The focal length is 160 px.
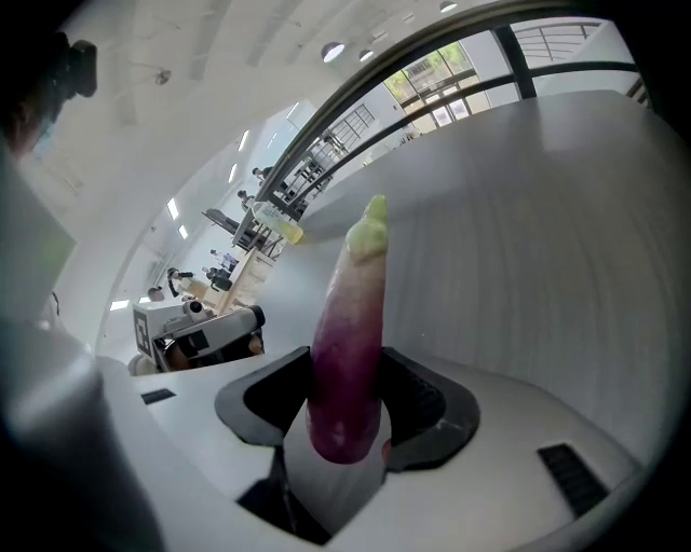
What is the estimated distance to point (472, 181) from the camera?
7.42 inches

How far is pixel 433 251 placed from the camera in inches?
7.21

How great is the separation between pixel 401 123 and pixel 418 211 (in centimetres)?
50.9

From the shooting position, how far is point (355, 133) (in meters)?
4.668

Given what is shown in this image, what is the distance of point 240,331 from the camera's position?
0.444ft

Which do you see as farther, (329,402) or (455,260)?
(455,260)

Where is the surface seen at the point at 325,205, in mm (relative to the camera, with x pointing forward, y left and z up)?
(574, 79, 229)

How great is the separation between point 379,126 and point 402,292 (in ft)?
23.699

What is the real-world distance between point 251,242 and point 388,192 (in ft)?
7.880

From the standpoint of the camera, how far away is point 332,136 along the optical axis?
4370 millimetres

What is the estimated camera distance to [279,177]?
857 millimetres

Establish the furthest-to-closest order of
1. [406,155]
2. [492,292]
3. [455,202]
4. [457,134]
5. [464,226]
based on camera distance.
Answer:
1. [406,155]
2. [457,134]
3. [455,202]
4. [464,226]
5. [492,292]

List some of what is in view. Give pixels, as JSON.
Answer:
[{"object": "tabletop", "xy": [540, 236]}]

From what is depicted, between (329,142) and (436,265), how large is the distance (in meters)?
5.899

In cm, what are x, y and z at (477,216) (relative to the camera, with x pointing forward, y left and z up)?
(16.1, -15.8, 6.2)

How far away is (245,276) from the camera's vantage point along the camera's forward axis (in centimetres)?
152.0

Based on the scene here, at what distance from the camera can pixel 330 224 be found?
0.440 meters

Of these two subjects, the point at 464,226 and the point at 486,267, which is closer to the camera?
the point at 486,267
